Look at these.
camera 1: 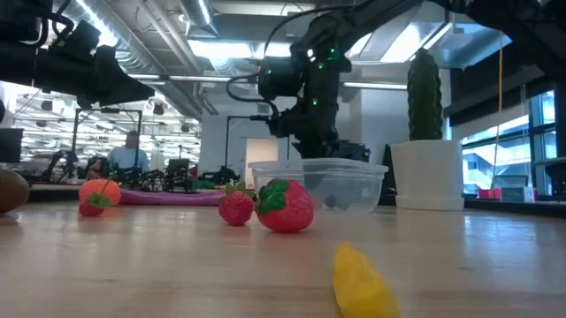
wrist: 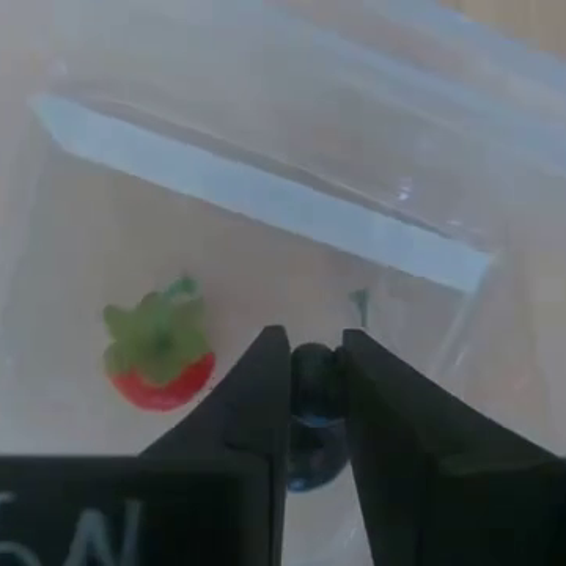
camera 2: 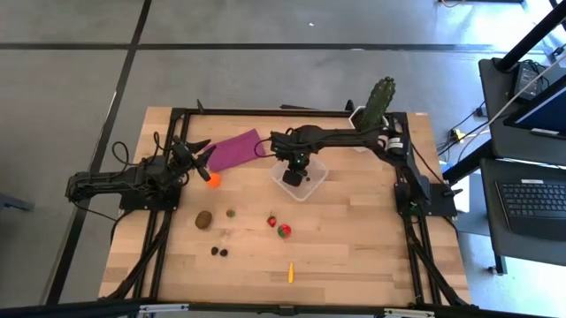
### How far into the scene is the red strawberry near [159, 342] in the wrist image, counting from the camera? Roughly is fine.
The z-distance from the camera to the red strawberry near [159, 342] in the wrist image is 142 millimeters.

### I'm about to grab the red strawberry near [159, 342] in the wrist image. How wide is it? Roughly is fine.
The breadth of the red strawberry near [159, 342] in the wrist image is about 30 millimeters.

